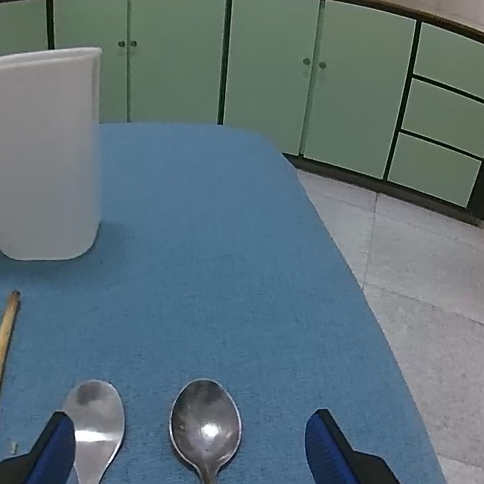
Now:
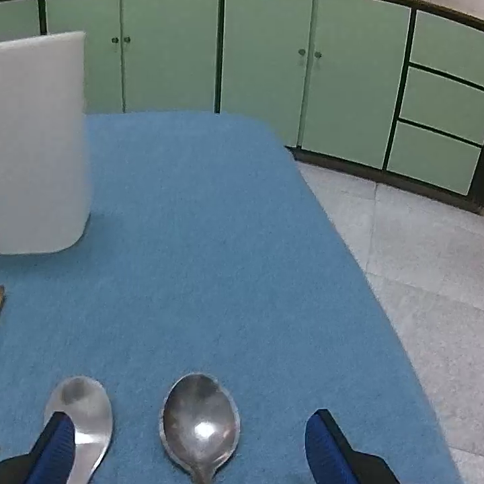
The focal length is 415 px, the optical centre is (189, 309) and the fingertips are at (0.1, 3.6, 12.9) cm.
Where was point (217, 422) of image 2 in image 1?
[221, 424]
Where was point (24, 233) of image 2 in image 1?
[38, 240]
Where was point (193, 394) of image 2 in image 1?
[199, 398]
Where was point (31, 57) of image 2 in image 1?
[50, 73]
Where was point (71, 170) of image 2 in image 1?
[85, 179]
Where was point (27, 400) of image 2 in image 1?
[43, 401]
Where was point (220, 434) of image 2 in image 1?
[224, 435]
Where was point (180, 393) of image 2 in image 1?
[187, 397]
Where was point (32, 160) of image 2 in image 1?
[49, 168]
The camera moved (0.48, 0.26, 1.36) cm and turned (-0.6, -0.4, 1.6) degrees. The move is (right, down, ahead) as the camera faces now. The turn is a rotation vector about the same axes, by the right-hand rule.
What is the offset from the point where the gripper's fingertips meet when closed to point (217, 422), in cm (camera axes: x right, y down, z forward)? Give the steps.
Same point in image 1: (221, 424)
Lens distortion: small
Corrected for the turn = (221, 424) rotated by (0.6, 0.4, -1.6) degrees = (227, 418)
Parallax in x = 227 − 217 = 10 px
Pixels from centre = 227 − 189 = 38 px
Depth = (focal length × move right − pixels from centre × move ahead) / parallax = (415 × 0.48 − 38 × 1.36) / 10 = (199.2 − 51.68) / 10 = 147.52 / 10 = 14.8 cm
Right of the camera = (x − centre x) × depth / focal length = (217 − 189) × 14.8 / 415 = 1.0 cm
Down from the camera = (y − centre y) × depth / focal length = (422 − 309) × 14.8 / 415 = 4.0 cm
Offset = (right, down, depth) − fingertips = (1.0, 4.0, 14.8) − (0.1, 3.6, 12.9) = (0.9, 0.4, 1.9) cm
Would the fingertips close on that exact spot? no
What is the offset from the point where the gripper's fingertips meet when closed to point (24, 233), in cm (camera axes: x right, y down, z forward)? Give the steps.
Same point in image 1: (38, 240)
Lens distortion: too large to triangulate
Depth by eye ≈ 22.3 cm
Right of the camera ≈ -9.5 cm
Down from the camera ≈ -4.4 cm
Offset = (right, down, depth) − fingertips = (-9.5, -4.4, 22.3) − (0.1, 3.6, 12.9) = (-9.6, -8.0, 9.4) cm
Would the fingertips close on that exact spot? no
